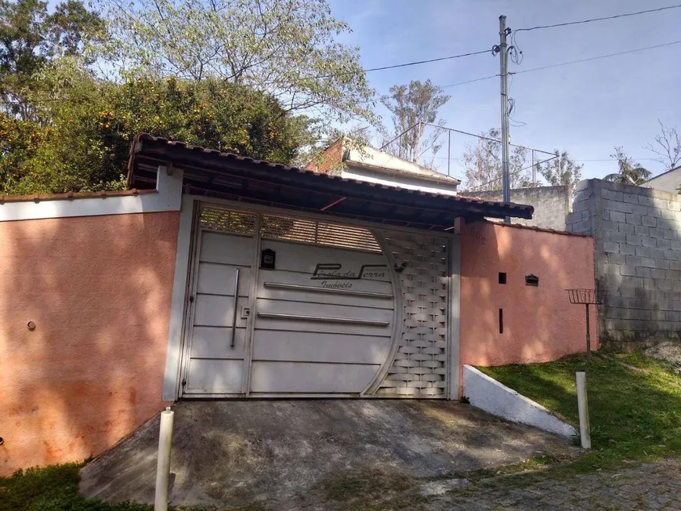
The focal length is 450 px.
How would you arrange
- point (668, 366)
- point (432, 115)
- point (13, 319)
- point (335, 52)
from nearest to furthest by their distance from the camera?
point (13, 319)
point (668, 366)
point (335, 52)
point (432, 115)

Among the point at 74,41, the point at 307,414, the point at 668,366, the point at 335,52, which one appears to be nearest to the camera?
the point at 307,414

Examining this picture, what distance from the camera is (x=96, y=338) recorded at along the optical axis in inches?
177

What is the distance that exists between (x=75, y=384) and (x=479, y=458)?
13.1 ft

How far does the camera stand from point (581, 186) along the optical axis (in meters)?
8.07

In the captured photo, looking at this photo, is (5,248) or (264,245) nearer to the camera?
(5,248)

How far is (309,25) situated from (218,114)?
358 cm

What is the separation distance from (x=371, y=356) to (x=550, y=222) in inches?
249

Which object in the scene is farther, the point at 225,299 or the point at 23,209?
the point at 225,299

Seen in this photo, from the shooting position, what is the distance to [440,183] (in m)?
14.9

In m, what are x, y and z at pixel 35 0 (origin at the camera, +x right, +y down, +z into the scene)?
(-11.39, -9.53, 16.88)

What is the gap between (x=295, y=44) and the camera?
11679 mm

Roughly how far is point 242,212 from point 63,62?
7.86m

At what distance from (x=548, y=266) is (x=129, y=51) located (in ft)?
33.0

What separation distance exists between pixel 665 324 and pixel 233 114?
9897mm

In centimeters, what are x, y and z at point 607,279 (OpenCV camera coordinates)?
(451, 40, 763)

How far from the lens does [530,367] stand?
261 inches

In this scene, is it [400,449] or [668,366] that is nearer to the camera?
[400,449]

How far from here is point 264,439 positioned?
433 centimetres

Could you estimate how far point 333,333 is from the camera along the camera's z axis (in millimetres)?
5758

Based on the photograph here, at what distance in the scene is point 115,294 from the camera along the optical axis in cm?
462

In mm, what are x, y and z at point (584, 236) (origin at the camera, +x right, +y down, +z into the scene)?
(4101, -323, 7613)

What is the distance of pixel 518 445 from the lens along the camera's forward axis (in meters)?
4.74
